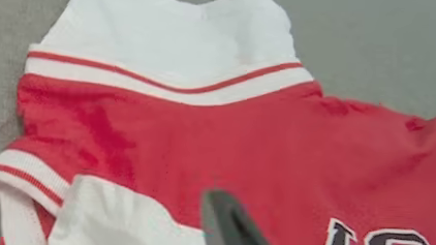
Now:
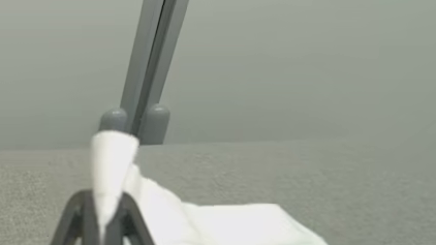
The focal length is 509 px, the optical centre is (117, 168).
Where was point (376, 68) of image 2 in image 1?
out of view
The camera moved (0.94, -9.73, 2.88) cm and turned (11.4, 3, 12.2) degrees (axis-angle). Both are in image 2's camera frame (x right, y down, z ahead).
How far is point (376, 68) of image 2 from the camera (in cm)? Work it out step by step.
Match in image 1: out of view, so can't triangulate
Estimated depth ≈ 83.5 cm
